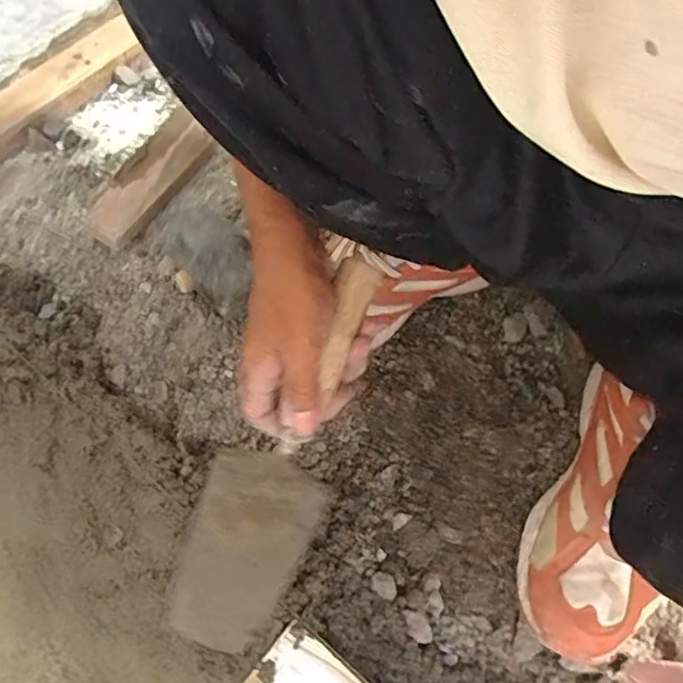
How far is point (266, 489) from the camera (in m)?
0.410
